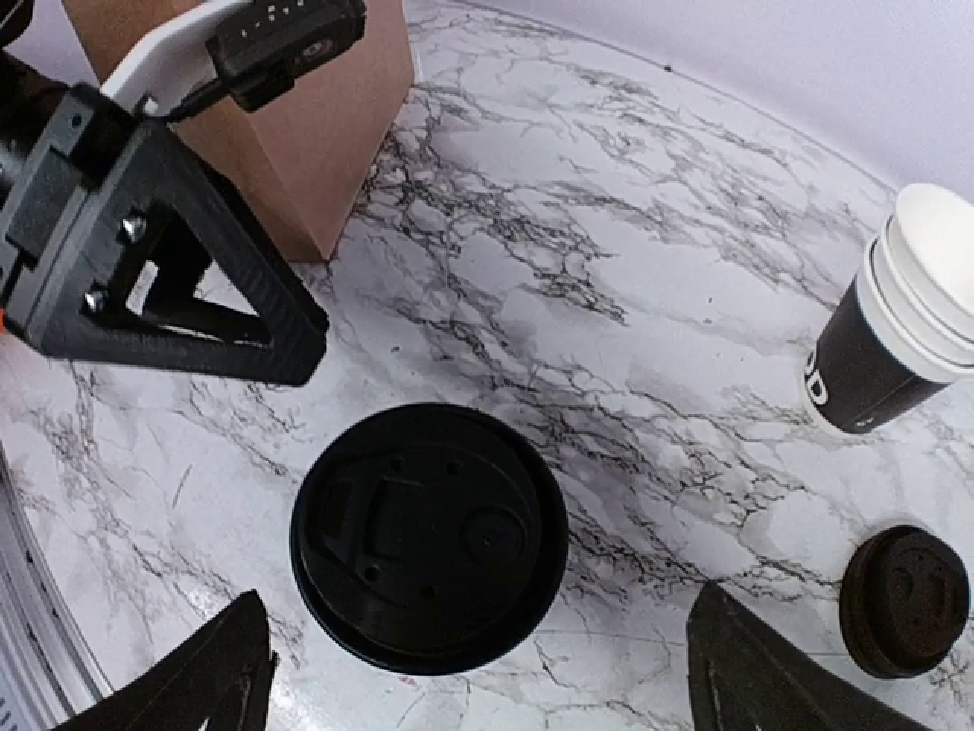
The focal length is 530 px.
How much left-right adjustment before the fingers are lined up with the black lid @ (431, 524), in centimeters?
1.3 cm left
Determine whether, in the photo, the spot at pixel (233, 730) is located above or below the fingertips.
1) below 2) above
1
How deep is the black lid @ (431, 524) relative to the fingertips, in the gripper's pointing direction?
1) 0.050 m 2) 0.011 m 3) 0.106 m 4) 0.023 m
1
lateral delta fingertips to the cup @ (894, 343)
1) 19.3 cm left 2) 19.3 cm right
2
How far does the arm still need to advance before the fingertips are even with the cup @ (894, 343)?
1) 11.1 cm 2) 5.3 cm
1
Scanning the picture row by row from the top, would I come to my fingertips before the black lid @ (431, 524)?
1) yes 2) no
2
